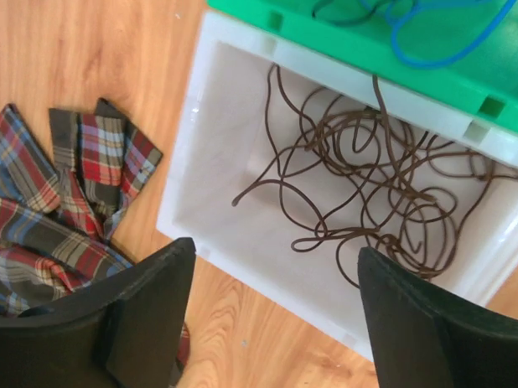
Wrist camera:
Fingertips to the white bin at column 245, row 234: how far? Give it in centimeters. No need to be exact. Looks like 7 centimeters.
